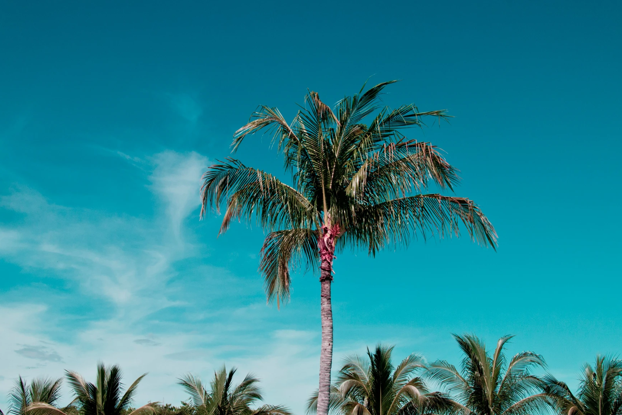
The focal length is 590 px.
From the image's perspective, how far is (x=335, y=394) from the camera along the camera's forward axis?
21.0m

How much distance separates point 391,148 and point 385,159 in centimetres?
26

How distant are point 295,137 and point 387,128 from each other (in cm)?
196

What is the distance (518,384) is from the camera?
838 inches

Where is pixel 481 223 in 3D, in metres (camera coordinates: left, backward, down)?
(-3.56, -12.39, 0.33)

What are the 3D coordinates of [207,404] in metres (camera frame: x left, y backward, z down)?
(3.67, -21.09, 6.98)

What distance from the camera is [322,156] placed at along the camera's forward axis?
12.5 meters

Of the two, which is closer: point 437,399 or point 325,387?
point 325,387

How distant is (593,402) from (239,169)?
592 inches

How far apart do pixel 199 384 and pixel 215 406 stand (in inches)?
44.8

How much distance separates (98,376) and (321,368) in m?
13.3

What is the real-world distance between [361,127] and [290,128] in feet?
4.99

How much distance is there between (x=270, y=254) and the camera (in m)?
13.5

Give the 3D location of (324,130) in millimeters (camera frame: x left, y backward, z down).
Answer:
(-293, -12687, -1634)

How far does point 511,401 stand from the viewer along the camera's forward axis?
69.6 feet

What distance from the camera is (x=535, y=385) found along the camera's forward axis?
69.9ft

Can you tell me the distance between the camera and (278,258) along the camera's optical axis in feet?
43.9

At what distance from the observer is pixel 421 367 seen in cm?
2130

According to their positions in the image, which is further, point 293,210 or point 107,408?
point 107,408

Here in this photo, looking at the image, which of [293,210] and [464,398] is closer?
[293,210]

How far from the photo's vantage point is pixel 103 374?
2214cm
